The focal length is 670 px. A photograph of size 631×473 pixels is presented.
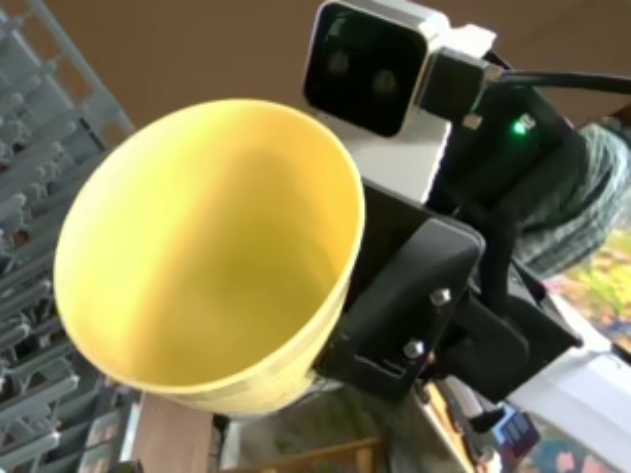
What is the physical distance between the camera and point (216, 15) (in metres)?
0.757

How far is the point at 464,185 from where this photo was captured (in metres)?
0.312

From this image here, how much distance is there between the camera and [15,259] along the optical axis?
0.553 m

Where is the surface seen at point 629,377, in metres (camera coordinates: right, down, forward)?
(0.167, 0.076, 0.377)

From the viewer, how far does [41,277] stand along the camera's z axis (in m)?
0.536

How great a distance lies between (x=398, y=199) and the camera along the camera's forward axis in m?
0.237

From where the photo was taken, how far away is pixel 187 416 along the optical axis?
0.737 metres

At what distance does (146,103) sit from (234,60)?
0.120 metres

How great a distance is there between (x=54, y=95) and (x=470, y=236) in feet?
1.934

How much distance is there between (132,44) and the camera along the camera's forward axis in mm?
763

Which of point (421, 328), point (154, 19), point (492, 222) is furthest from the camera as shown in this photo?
point (154, 19)

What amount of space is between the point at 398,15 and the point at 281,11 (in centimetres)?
56.1

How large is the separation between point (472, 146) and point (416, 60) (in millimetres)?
81

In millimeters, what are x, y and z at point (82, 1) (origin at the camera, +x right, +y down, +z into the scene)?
(-263, -266, 731)

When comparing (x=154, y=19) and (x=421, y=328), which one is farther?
(x=154, y=19)

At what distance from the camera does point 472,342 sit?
1.086 feet

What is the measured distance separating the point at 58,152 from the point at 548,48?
55.4 centimetres

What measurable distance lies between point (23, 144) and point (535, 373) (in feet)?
1.751

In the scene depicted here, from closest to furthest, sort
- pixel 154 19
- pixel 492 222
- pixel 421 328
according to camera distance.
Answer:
pixel 421 328 → pixel 492 222 → pixel 154 19

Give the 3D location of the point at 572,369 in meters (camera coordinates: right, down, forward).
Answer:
(0.132, 0.070, 0.363)

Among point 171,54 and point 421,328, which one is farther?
point 171,54

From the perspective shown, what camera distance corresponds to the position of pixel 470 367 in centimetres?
33.8

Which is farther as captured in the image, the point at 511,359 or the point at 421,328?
the point at 511,359
